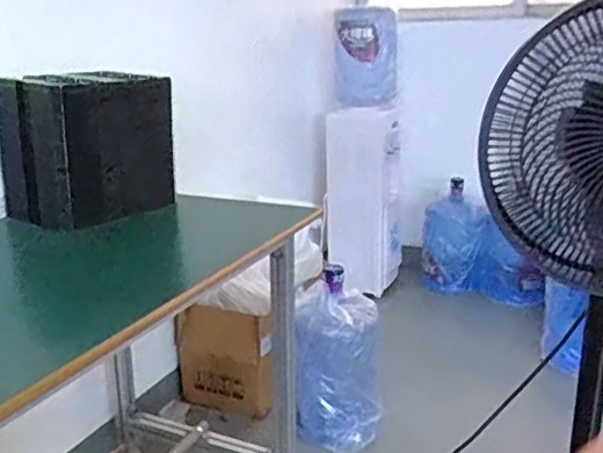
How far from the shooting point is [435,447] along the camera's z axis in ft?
6.530

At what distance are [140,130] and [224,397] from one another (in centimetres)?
102.4

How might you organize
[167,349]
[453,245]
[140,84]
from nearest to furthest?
[140,84] → [167,349] → [453,245]

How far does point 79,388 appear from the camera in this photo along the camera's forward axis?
1.712 m

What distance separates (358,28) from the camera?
6.908ft

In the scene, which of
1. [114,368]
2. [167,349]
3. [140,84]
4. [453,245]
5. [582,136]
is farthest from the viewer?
[453,245]

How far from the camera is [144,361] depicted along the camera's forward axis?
6.664 feet

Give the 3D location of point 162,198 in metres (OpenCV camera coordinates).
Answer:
(-0.299, -0.061, 1.392)

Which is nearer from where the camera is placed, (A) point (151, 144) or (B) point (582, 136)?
(B) point (582, 136)

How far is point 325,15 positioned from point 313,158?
60.7cm

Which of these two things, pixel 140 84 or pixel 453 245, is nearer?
pixel 140 84

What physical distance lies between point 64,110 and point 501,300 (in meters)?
1.999

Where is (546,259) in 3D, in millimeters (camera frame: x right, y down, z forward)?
(303, 41, 816)

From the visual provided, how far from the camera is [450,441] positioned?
1980 millimetres

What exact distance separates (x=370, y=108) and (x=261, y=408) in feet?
3.725

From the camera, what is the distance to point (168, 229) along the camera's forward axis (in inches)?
55.93

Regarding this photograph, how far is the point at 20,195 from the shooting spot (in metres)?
1.307

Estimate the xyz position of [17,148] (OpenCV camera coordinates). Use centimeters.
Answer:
(-55.9, -15.4, 126.4)

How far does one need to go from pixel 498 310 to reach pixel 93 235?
181.0 centimetres

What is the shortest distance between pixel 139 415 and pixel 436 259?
1.446 m

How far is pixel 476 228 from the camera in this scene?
2469mm

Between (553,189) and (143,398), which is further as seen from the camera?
(143,398)

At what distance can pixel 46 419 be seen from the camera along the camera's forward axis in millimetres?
1644
